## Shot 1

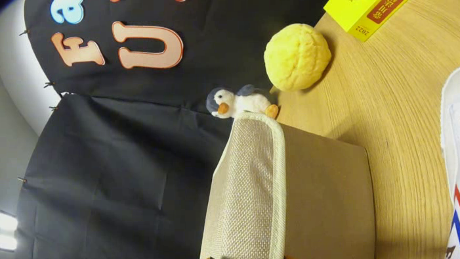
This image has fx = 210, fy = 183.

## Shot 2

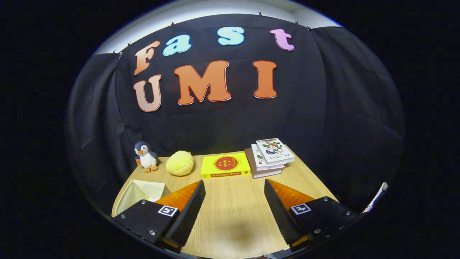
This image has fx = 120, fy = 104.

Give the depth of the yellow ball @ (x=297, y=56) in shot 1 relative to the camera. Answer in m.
0.374 meters
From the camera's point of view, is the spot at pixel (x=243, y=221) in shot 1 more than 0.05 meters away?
yes
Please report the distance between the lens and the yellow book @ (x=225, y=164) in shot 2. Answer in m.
0.616 meters
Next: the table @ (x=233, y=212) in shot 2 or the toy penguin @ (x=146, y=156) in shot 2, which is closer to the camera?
the table
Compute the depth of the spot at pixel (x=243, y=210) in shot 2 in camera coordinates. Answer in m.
0.368 meters
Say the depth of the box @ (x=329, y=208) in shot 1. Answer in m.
0.171 meters
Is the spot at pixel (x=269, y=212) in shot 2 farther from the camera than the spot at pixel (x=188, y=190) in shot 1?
no
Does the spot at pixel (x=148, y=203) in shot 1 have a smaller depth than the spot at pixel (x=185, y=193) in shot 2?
no
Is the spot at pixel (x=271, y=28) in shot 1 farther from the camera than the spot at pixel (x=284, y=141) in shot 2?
no
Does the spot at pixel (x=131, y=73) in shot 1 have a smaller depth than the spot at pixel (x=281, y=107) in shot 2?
no
